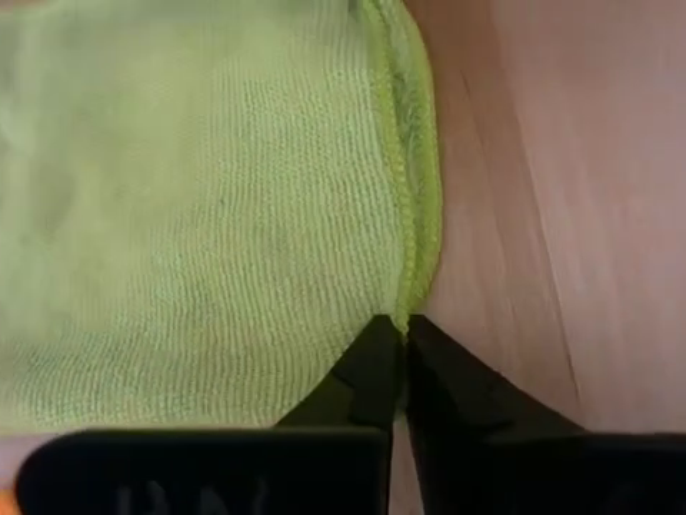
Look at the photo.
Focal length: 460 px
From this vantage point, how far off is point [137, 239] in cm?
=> 13.5 centimetres
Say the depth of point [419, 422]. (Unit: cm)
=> 9.0 centimetres
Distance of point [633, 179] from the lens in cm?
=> 9.3 centimetres
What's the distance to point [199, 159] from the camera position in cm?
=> 13.3 centimetres
